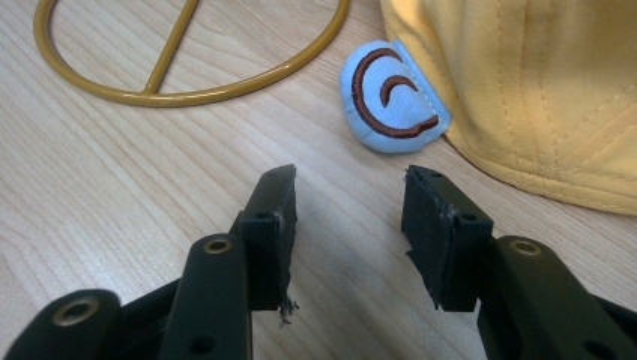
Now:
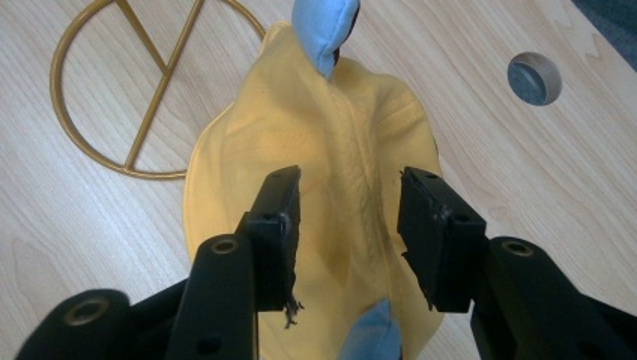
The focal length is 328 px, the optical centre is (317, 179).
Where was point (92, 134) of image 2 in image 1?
[93, 69]
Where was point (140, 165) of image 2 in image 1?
[167, 90]
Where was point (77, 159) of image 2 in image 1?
[69, 101]
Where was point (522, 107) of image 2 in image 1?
out of view
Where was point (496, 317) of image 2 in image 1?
on the gripper
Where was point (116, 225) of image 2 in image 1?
[133, 180]
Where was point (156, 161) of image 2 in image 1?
[193, 82]
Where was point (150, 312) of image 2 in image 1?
on the gripper
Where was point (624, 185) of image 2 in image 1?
out of view
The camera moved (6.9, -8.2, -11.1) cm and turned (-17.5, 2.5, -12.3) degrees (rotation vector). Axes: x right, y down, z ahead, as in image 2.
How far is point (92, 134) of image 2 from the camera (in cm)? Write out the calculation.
Same point in image 1: (93, 69)
Lens distortion: small
Corrected for the turn = (93, 69) rotated by (17.5, -2.5, 12.3) degrees = (70, -129)
Shift in y = -129 - 134 = -263 px
Pixels from centre = -129 - 179 = -308 px
Depth = (focal length × move down - pixels from centre × move ahead) / shift = (328 × (-8.2) - (-308) × (-11.1)) / (-263) = (-2689.6 - 3418.8) / (-263) = -6108.4 / (-263) = 23.2 cm
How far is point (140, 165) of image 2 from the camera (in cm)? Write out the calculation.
Same point in image 1: (167, 90)
Lens distortion: small
Corrected for the turn = (167, 90) rotated by (17.5, -2.5, 12.3) degrees = (161, -75)
Shift in y = -75 - 165 = -240 px
Pixels from centre = -75 - 179 = -254 px
Depth = (focal length × move down - pixels from centre × move ahead) / shift = (328 × (-8.2) - (-254) × (-11.1)) / (-240) = (-2689.6 - 2819.4) / (-240) = -5509 / (-240) = 23.0 cm
